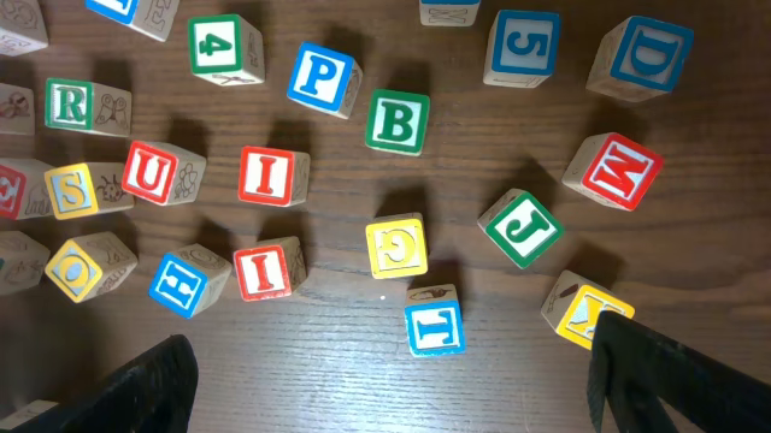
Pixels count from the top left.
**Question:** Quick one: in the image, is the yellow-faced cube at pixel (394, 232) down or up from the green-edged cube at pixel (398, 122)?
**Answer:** Down.

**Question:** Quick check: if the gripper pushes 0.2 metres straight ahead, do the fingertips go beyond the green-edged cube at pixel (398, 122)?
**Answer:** Yes.

